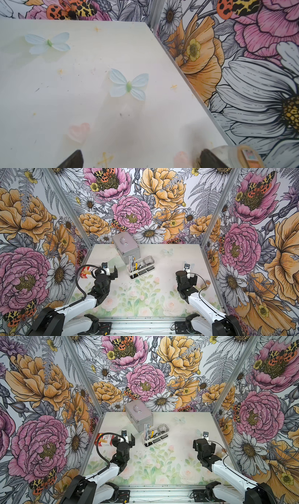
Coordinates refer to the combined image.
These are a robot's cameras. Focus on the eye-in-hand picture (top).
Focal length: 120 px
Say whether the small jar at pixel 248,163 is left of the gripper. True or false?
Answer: False.
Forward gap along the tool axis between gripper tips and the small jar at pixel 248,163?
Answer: 0.037 meters.
